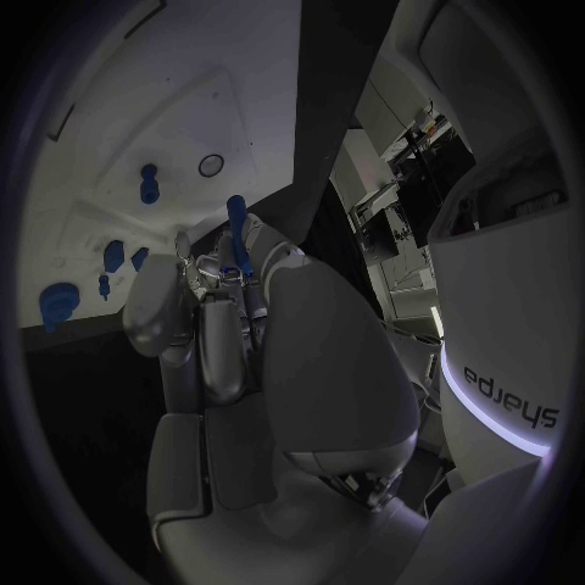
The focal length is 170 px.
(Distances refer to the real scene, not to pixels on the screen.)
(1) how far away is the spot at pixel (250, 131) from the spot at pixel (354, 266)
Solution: 145.9 cm
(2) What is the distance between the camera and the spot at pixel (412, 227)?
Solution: 88.3 cm
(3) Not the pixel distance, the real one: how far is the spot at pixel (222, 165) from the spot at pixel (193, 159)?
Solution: 2.8 cm
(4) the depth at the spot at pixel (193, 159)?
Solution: 9.5 cm
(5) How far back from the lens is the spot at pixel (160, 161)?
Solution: 7.8 cm
